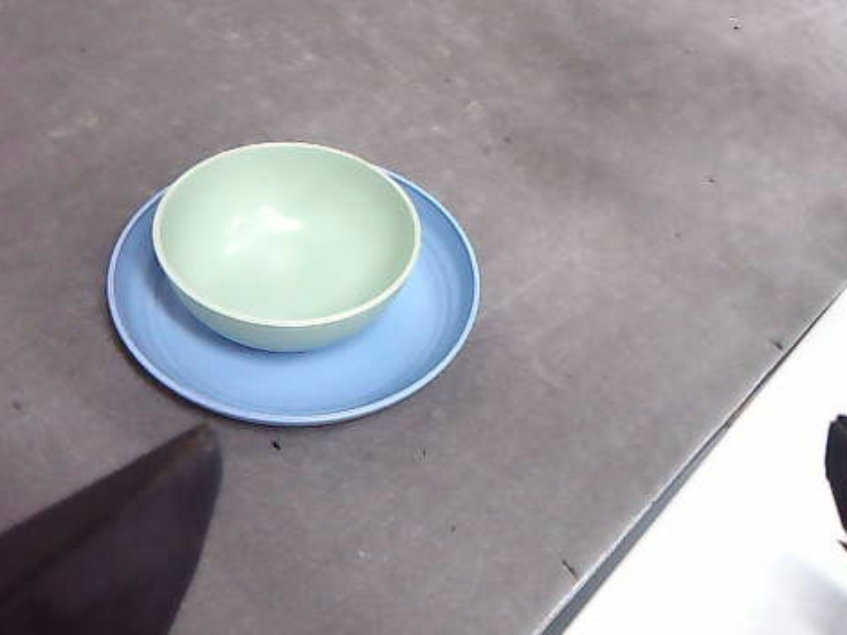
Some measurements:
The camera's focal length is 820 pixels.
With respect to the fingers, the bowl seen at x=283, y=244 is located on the left.
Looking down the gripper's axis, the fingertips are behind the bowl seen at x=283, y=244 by 37.0 cm.
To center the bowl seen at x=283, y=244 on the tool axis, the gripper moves 15.2 cm to the left and 10.5 cm down.
